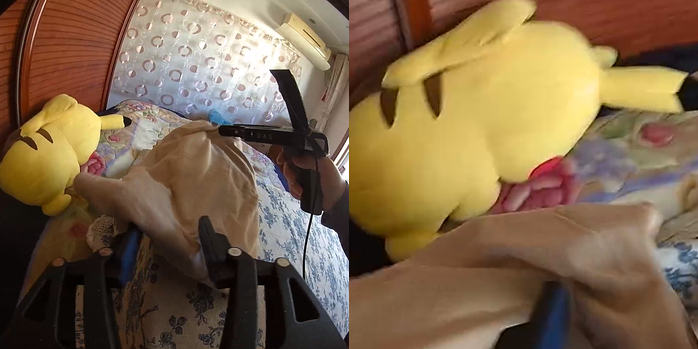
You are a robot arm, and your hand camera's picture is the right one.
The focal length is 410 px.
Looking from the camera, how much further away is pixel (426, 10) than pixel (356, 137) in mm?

72 mm

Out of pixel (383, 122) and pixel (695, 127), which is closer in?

pixel (383, 122)

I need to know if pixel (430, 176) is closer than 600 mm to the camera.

yes

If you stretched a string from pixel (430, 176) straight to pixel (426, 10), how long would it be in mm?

231 mm

